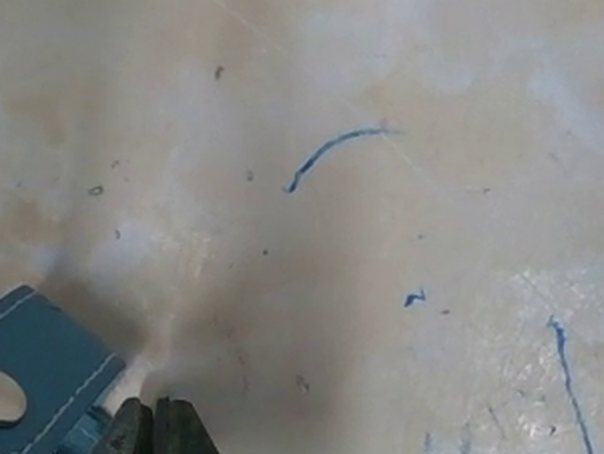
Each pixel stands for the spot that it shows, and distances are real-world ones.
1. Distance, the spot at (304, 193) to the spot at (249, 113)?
1.6 cm.
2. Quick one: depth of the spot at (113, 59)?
14.7 cm.
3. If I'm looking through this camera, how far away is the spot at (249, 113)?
14.7 cm.
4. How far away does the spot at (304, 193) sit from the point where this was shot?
14.7 cm.
